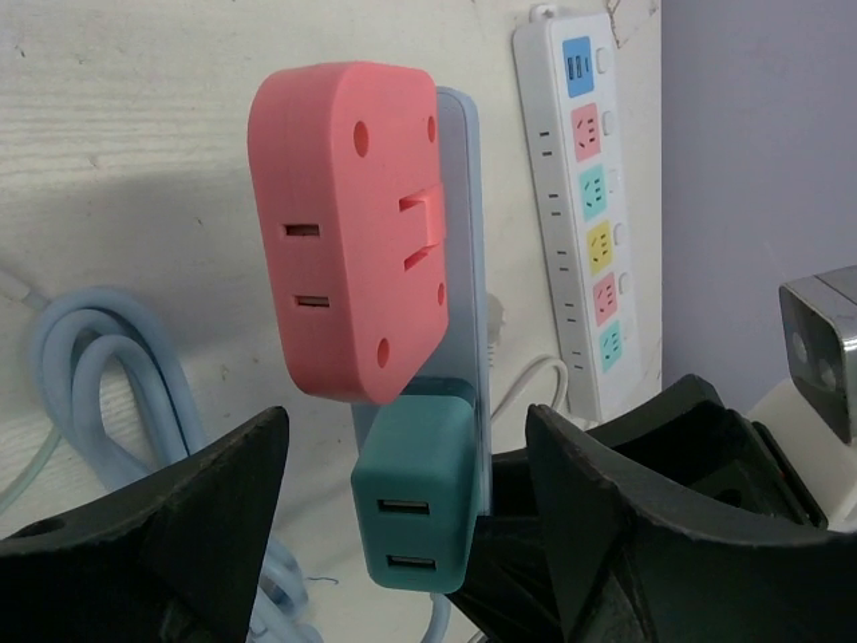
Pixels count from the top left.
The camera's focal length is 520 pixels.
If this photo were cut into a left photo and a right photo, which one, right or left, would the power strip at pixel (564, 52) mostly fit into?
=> Right.
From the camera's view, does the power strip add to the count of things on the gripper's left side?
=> No.
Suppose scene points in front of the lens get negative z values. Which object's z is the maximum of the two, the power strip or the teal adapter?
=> The teal adapter.
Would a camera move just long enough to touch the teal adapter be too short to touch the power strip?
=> Yes.
